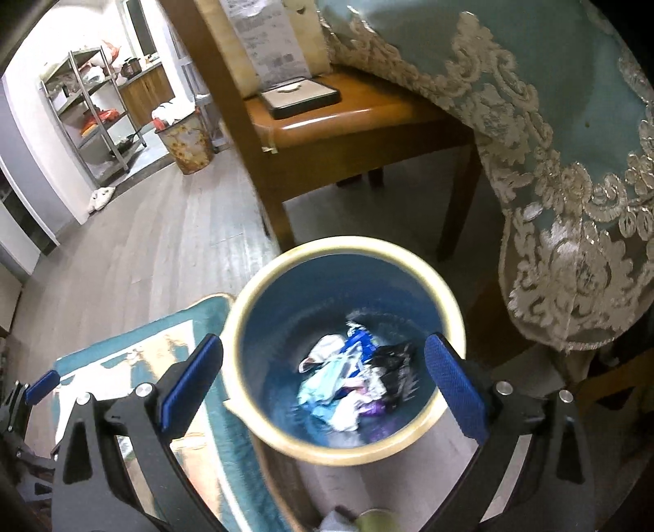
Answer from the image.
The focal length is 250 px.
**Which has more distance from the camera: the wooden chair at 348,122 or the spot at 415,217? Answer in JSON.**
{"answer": "spot at 415,217"}

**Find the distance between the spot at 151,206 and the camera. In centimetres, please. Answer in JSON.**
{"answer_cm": 99.1}

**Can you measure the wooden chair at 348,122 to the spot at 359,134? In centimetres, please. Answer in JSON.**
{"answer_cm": 2.0}

